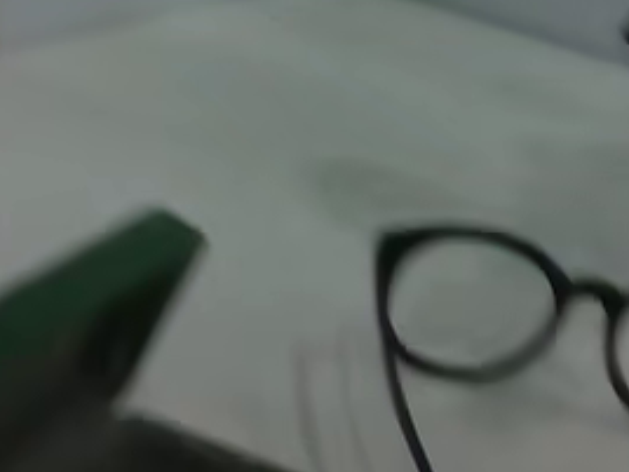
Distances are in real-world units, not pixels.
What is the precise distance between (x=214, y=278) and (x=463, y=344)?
0.300ft

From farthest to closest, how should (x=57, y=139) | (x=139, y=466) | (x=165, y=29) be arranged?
(x=165, y=29), (x=57, y=139), (x=139, y=466)

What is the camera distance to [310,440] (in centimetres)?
42.6

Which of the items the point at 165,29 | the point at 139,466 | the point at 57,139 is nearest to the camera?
the point at 139,466

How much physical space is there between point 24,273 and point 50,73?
0.21 m

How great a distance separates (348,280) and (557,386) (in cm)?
9.0

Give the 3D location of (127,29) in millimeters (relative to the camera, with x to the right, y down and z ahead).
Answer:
(-99, -110, 758)

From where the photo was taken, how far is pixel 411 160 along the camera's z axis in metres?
0.66

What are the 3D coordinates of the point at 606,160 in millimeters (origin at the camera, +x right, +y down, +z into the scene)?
(146, -38, 716)

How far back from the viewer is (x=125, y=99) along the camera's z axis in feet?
2.17

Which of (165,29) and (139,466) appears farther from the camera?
(165,29)

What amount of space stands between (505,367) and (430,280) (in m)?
0.07

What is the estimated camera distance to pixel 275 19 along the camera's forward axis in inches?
33.02

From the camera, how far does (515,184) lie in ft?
2.17

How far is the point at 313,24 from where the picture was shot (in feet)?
2.77

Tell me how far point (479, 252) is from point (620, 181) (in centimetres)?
14.5

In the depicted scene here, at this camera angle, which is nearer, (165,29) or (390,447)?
(390,447)

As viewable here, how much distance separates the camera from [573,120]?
2.520 feet

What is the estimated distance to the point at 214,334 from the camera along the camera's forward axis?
0.47 meters

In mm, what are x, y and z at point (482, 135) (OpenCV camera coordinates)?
(84, -51, 718)

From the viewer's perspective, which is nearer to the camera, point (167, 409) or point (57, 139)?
point (167, 409)

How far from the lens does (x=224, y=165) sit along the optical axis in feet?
2.01

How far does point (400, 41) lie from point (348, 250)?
1.053ft
